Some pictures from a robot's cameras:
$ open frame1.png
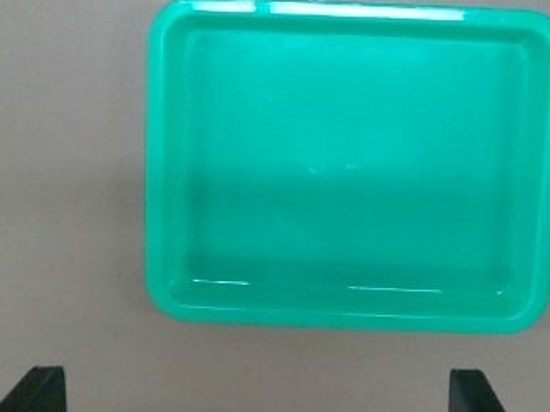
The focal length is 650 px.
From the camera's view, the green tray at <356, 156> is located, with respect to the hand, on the right.
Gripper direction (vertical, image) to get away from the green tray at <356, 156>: down.
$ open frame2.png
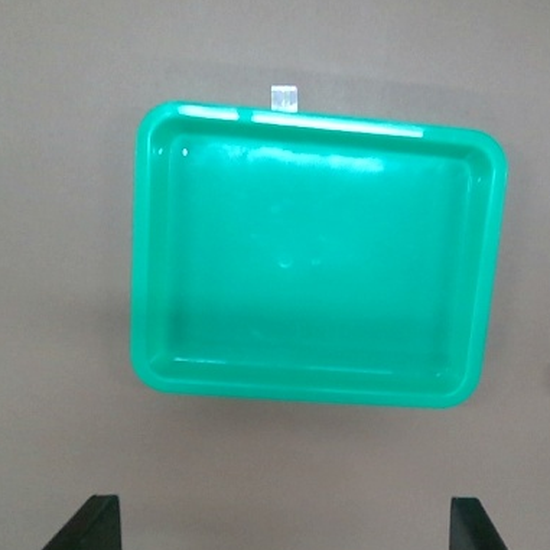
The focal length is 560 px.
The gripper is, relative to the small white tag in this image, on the right.
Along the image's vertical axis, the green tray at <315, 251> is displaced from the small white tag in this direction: down.
